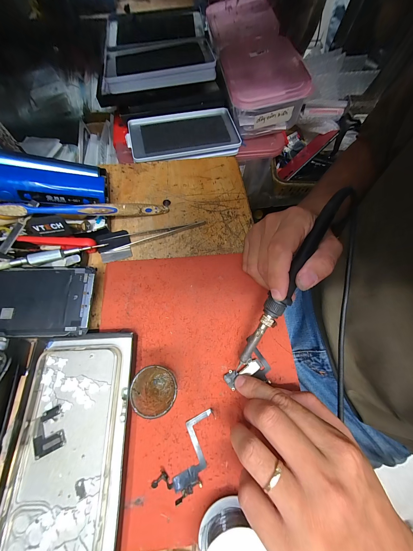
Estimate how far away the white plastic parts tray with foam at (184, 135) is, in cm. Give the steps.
Edges: (127, 139), (238, 131)
Actual size ~ 19.6 cm
Size in pixels = sqrt((238 - 127)**2 + (139 - 131)**2) = 111 px
Focal length ~ 210 px
Depth = focal length * actual size / size in pixels = 210 * 19.6 / 111 = 37.1 cm
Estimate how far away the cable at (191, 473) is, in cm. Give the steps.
Edges: (212, 411), (167, 489)
Actual size ~ 8.0 cm
Size in pixels = sqrt((212 - 167)**2 + (489 - 411)**2) = 90 px
Depth = focal length * actual size / size in pixels = 210 * 8.0 / 90 = 18.7 cm
